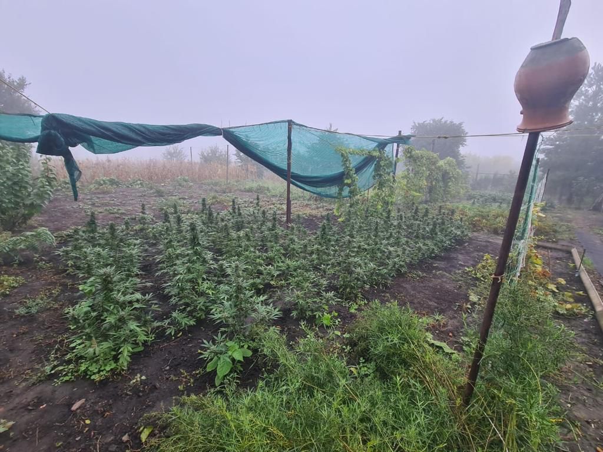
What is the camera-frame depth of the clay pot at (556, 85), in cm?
102.4
